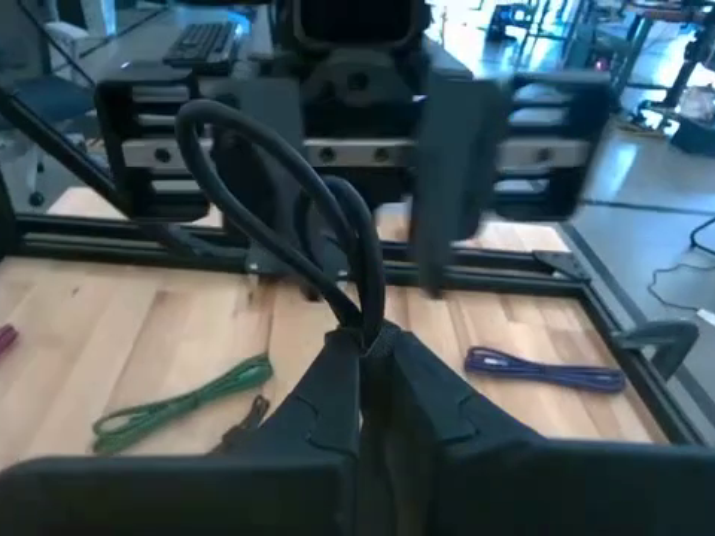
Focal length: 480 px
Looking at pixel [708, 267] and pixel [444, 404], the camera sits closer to pixel [444, 404].
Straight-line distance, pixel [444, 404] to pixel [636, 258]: 278 cm.
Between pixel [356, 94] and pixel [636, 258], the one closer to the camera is pixel [356, 94].
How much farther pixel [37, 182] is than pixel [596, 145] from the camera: 201 cm.
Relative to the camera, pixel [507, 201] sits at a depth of 20 cm.
